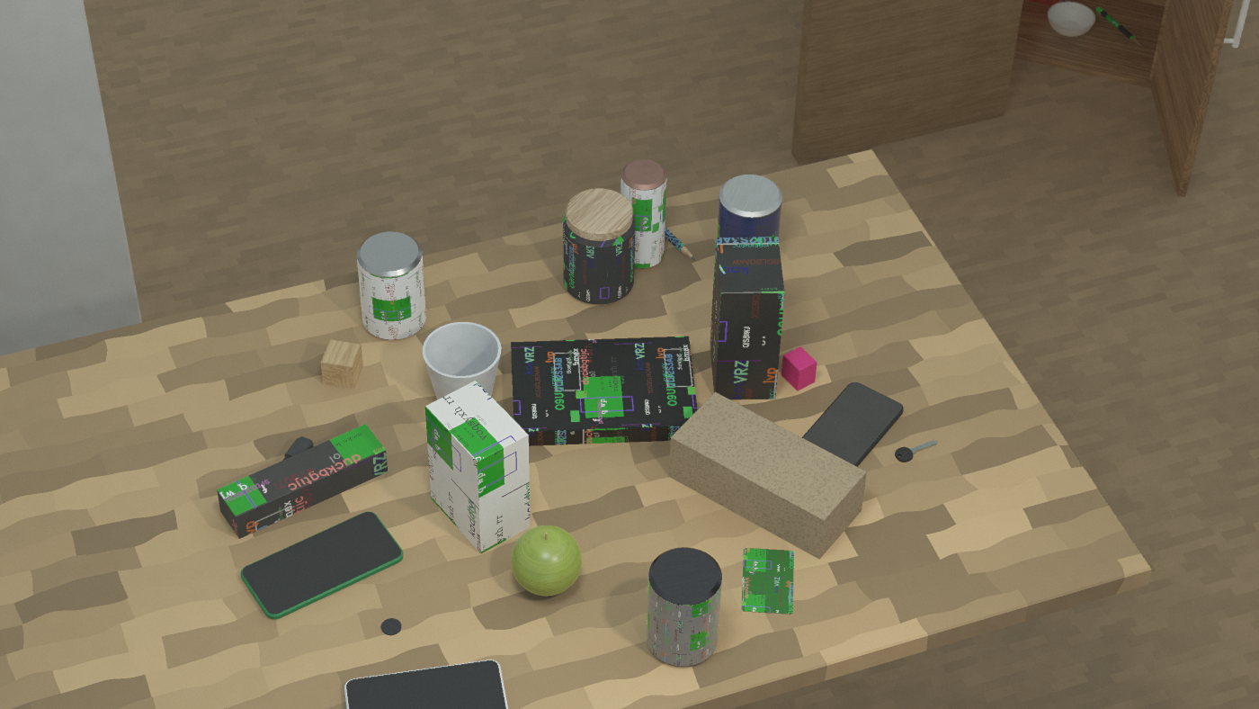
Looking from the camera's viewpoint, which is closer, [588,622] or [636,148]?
[588,622]

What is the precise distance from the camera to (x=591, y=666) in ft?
8.03

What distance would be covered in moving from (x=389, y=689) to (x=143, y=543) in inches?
13.31

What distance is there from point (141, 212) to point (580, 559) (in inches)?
70.68

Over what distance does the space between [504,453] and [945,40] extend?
1853mm

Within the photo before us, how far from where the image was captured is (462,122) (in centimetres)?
422.2

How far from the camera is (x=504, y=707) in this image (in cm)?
239.9

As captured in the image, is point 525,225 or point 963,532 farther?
point 525,225

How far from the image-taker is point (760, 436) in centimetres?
258.3

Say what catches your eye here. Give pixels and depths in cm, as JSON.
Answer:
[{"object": "can", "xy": [683, 606], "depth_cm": 237.2}]

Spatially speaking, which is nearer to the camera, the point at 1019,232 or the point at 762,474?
the point at 762,474

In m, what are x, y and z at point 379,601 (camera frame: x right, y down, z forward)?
(-0.262, 0.258, 2.501)

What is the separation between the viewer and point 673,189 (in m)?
4.11

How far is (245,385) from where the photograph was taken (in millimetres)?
2714

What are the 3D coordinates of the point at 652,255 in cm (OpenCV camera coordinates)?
(2.7, -11.8, 284.1)

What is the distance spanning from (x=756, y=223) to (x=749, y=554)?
430mm

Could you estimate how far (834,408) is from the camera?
269.3 cm

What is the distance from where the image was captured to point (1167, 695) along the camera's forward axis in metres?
3.38
